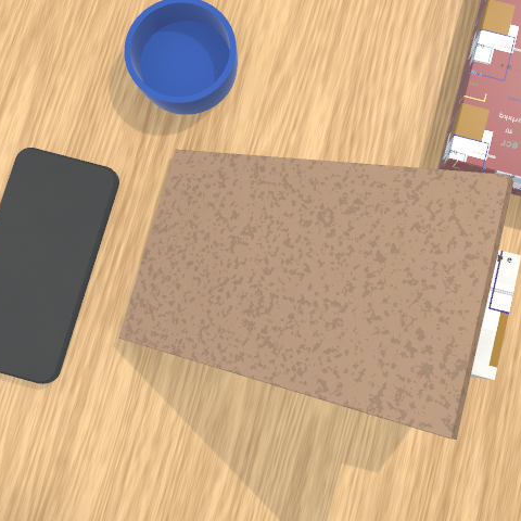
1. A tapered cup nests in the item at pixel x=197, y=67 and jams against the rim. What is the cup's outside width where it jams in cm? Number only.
7
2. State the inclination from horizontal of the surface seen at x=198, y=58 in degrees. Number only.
0
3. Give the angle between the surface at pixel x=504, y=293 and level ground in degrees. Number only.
0
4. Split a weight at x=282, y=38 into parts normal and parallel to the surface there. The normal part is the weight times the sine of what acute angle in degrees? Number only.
90
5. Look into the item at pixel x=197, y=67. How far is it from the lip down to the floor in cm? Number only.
2
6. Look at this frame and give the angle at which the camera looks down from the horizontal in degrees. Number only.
81
